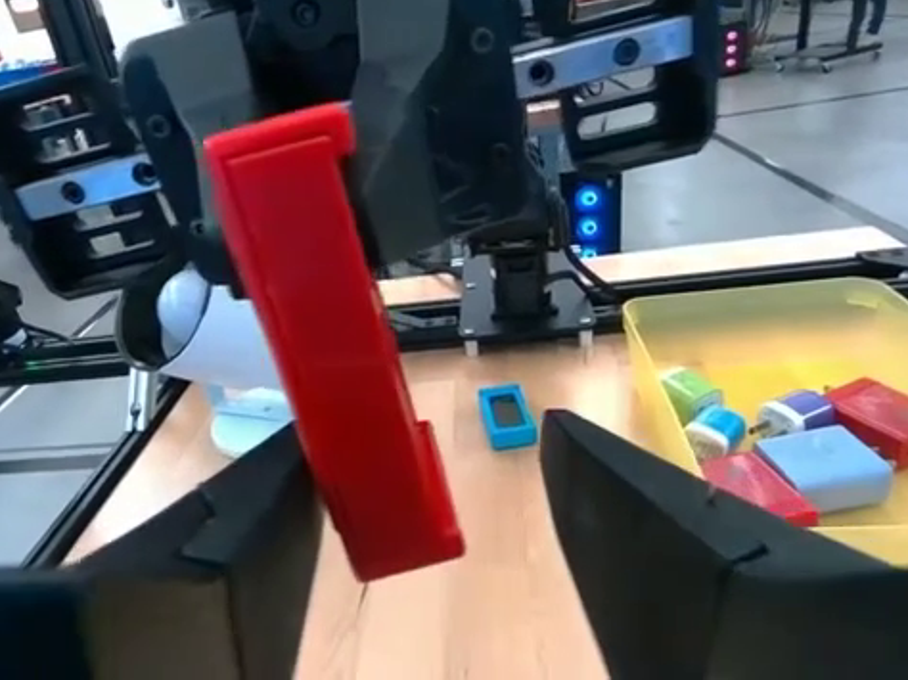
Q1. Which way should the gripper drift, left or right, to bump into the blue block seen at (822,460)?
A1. right

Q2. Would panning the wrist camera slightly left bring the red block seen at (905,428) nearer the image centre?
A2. no

